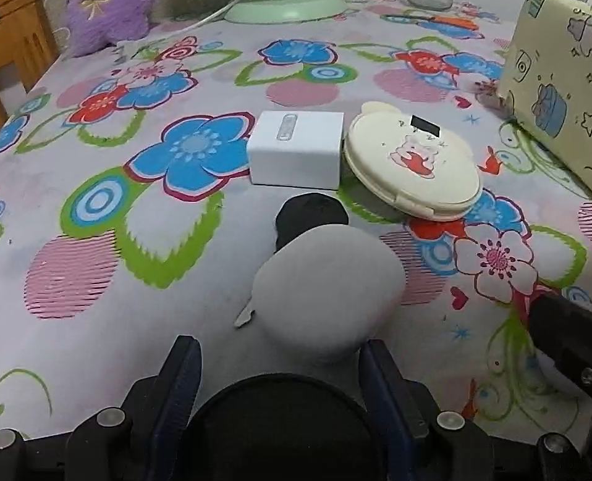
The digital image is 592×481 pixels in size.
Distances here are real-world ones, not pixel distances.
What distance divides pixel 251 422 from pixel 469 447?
0.180 ft

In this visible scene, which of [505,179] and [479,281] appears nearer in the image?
[479,281]

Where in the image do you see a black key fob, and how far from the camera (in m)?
[313,215], 0.169 m

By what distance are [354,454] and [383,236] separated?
0.101 metres

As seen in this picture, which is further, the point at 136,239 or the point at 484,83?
the point at 484,83

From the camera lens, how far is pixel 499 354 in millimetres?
123

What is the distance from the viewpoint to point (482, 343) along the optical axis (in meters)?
0.127

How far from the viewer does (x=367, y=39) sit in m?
0.357

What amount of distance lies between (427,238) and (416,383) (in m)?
0.087

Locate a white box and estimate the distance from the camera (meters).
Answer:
(298, 150), 0.176 meters

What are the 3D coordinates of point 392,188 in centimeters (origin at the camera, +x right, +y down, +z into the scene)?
(4.1, -2.2, 15.8)

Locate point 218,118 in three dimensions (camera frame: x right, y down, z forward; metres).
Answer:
(-0.053, -0.084, 0.248)

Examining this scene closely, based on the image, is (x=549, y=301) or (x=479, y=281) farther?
(x=479, y=281)

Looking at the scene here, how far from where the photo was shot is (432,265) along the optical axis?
0.153 m

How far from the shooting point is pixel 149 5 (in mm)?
421

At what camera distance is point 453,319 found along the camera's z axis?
5.31 inches

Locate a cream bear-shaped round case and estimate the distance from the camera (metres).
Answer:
[415, 175], 0.165 metres

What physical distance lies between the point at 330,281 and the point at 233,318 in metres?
0.042

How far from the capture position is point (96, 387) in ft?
0.397

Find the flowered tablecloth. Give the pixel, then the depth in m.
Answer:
(162,310), 0.144 m

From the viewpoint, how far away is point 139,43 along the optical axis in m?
0.417
